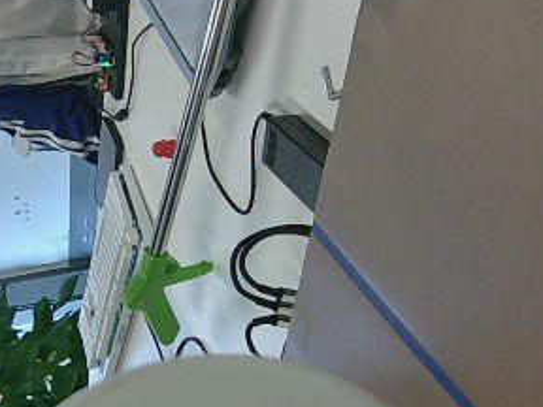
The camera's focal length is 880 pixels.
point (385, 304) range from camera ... 571 mm.
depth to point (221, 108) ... 915 mm.
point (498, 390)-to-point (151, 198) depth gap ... 650 mm.
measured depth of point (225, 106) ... 905 mm.
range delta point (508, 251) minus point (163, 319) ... -516 mm.
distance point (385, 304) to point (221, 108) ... 400 mm.
